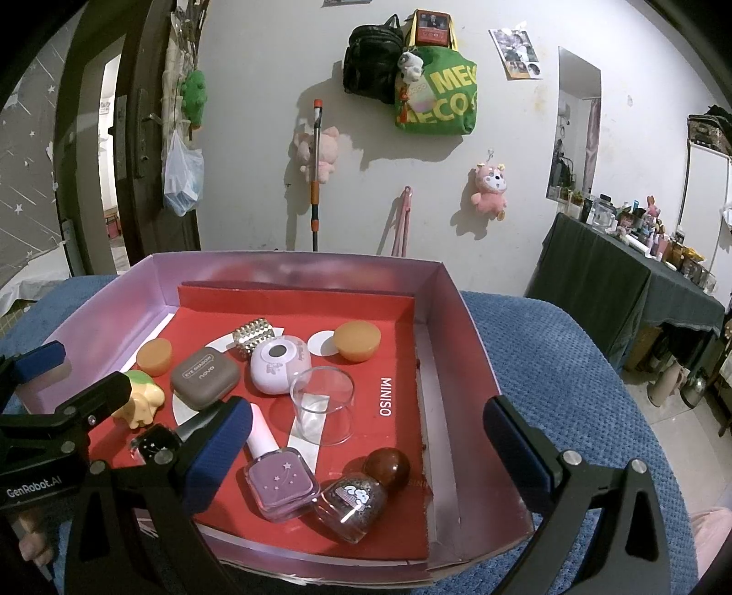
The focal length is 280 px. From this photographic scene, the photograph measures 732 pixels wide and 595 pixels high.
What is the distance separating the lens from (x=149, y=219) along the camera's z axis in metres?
0.590

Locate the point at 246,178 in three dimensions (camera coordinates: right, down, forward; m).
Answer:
(-0.560, -0.646, 1.105)

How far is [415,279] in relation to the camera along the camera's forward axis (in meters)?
0.245

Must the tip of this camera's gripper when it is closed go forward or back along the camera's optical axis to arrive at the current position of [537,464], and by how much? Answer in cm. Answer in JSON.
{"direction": "back", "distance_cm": 6.7}

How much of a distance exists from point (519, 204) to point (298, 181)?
3.345ft

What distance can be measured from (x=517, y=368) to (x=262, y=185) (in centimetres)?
126.9

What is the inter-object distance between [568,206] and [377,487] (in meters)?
1.480

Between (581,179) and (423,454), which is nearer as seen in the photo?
(423,454)

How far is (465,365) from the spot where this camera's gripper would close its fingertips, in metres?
0.066

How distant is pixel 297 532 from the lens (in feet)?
0.363

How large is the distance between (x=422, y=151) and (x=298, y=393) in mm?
1170

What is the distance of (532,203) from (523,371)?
1.234 m

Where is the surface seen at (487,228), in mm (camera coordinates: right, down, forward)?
(568, -417, 1183)

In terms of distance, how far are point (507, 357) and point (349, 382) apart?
0.164 meters

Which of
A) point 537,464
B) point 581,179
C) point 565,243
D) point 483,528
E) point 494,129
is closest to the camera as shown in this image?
point 537,464

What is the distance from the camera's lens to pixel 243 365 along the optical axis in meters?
0.212

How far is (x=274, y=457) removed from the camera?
0.428 ft

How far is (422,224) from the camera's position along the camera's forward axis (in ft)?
3.936

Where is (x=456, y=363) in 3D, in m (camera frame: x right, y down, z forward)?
(0.058, 0.030, 0.175)

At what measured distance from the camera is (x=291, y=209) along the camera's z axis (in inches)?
46.75

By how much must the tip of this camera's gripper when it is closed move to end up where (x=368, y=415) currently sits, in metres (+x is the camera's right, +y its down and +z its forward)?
(0.000, 0.029, 0.051)

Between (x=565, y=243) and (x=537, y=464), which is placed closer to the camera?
(x=537, y=464)

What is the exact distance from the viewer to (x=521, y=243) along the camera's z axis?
1.204 meters

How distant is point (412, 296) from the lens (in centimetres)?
25.1

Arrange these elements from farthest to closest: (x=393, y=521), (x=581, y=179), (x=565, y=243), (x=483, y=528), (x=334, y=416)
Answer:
(x=581, y=179) → (x=565, y=243) → (x=334, y=416) → (x=393, y=521) → (x=483, y=528)

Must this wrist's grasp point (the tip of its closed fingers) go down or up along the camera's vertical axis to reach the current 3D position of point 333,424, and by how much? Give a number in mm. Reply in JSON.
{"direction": "down", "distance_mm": 26}

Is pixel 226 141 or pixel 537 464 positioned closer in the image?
pixel 537 464
